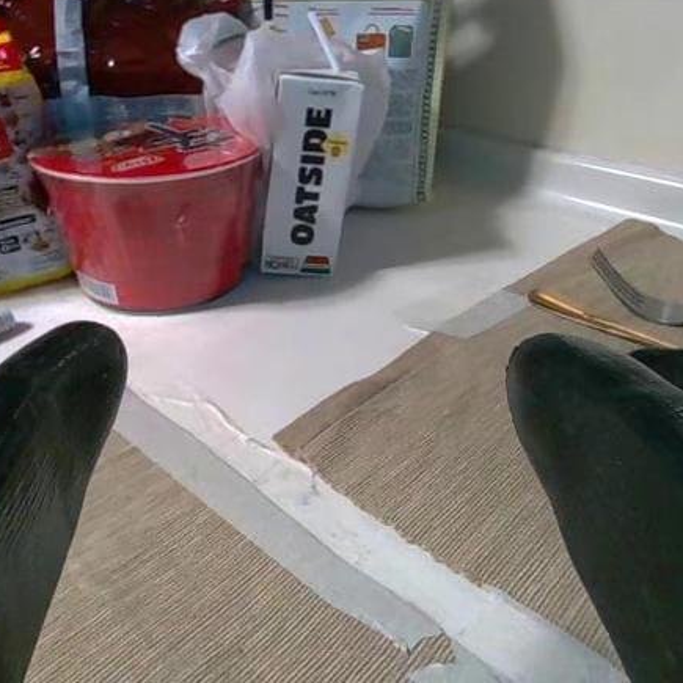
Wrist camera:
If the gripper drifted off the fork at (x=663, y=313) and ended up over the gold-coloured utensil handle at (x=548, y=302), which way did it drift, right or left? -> left
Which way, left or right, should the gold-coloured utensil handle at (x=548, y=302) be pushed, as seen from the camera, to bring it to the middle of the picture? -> left
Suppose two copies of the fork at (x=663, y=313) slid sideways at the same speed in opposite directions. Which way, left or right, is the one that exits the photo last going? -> left
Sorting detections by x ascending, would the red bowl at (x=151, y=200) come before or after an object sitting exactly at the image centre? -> before
